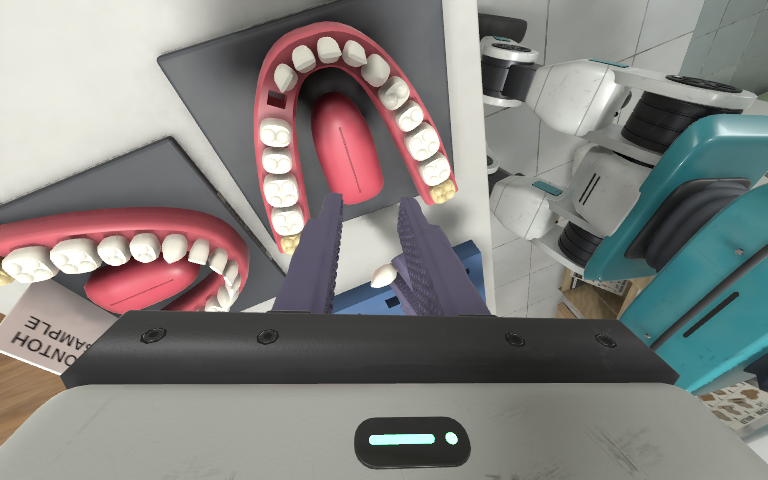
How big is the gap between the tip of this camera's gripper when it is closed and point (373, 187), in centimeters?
13.3

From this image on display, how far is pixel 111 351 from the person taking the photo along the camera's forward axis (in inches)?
2.47

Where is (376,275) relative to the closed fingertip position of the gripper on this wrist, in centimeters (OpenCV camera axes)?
(0.1, 5.5, 10.6)

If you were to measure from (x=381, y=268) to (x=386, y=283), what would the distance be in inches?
0.63

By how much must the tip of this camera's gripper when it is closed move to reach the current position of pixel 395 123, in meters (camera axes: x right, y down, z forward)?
(0.020, -0.092, 0.087)

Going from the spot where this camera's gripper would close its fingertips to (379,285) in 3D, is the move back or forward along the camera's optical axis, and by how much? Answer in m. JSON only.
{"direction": "forward", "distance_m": 0.105}

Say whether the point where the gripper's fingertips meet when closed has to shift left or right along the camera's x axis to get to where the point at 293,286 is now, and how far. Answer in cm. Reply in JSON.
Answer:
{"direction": "left", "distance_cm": 2.2}

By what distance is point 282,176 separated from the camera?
0.928 feet

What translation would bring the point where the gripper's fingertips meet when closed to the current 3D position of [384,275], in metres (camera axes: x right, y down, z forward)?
(0.009, 0.055, 0.107)

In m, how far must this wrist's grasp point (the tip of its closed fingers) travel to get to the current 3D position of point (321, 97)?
0.15

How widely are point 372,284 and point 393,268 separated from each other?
30mm

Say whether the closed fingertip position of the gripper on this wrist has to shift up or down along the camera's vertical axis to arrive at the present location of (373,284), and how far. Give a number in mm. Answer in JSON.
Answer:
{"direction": "down", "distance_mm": 63}

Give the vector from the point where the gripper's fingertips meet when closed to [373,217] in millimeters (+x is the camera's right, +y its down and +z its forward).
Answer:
(-5, -12, 209)

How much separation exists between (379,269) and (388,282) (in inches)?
0.64

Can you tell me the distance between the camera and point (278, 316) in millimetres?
76

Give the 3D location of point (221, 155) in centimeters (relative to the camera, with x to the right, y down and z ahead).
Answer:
(-15.9, -8.3, 30.3)

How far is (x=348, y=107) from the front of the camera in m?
0.28

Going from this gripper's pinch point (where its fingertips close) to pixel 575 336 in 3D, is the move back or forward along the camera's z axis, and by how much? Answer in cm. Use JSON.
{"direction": "back", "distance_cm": 12.9}

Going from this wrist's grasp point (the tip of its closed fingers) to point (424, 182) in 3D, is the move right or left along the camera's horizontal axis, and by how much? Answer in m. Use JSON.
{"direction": "right", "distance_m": 0.054}

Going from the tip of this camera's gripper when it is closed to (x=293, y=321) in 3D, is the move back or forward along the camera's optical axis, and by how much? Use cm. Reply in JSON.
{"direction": "back", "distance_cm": 13.2}
